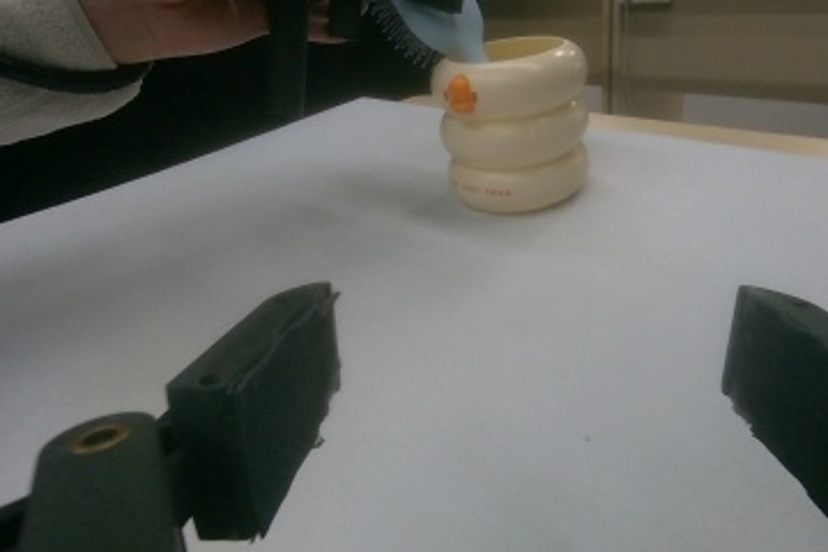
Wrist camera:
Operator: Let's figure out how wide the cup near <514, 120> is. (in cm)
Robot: Maybe 9.4 cm.
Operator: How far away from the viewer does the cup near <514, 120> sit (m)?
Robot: About 0.306 m from the camera.
